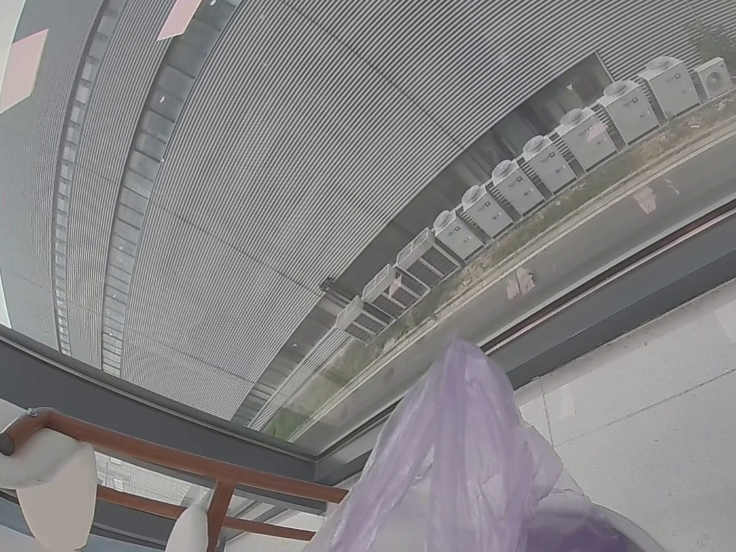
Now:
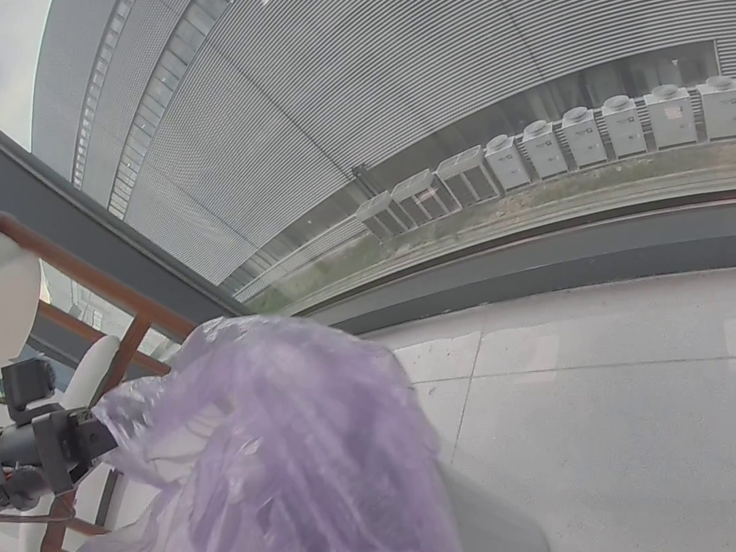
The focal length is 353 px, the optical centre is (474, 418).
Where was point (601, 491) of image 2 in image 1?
[714, 503]
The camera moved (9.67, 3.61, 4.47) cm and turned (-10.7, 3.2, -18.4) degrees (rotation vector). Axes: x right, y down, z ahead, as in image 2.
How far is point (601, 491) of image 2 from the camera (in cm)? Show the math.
In image 1: (714, 503)
Lens distortion: too large to triangulate
Estimated depth ≈ 36.3 cm
